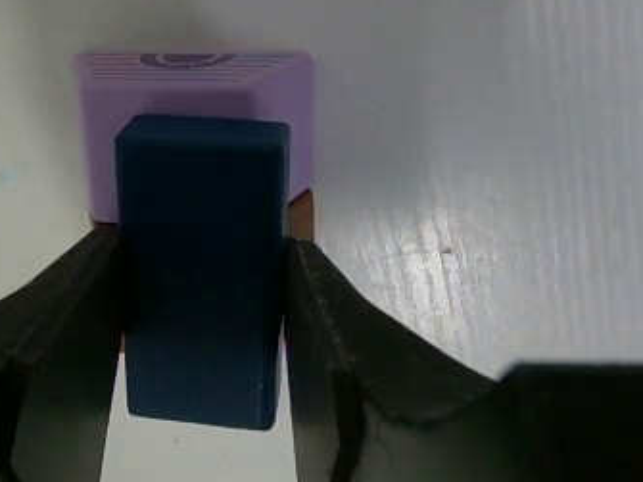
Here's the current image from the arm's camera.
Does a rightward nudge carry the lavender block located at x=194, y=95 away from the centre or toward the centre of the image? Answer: toward the centre
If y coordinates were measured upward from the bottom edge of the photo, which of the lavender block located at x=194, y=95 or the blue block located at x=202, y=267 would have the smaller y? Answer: the blue block
